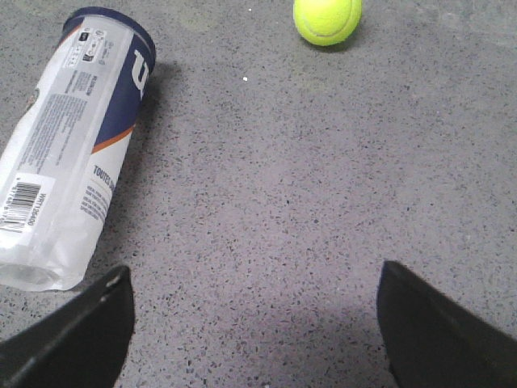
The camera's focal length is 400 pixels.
**Question:** Tell me how to nudge the arm so it's aiming right at the Wilson tennis ball.
**Answer:** Right: 6.1cm; up: 8.2cm

**Question:** What's the approach distance from the fingertips to the can?
**Answer:** 14.8cm

**Question:** Going 18cm along the direction the fingers point: short of the Wilson tennis ball still?
**Answer:** Yes

**Question:** Is the can to the gripper's left or to its right?
**Answer:** Left

